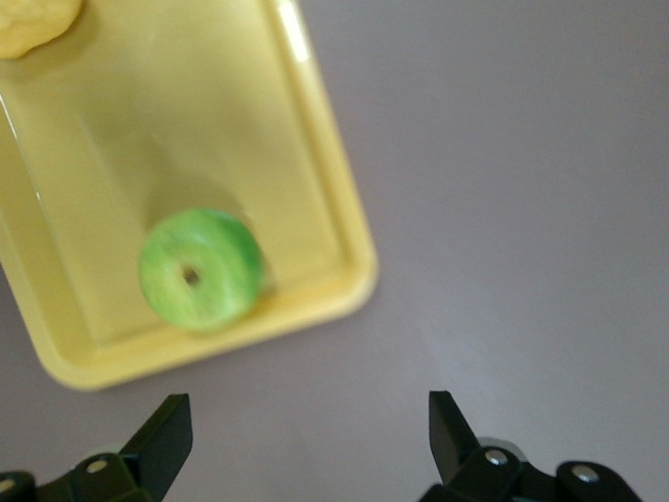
Checking: how far is point column 569, row 332 from my camera right now? Answer in inches. A rough figure will do.
12 inches
Give me the depth of point column 203, row 251. Answer in inches. A rough figure will do.
10 inches
What is the depth value of point column 376, row 126? Answer in inches. A rough figure will do.
12 inches
Looking at this photo, what's the depth of point column 389, row 477? Answer in inches. A rough figure will do.
13 inches
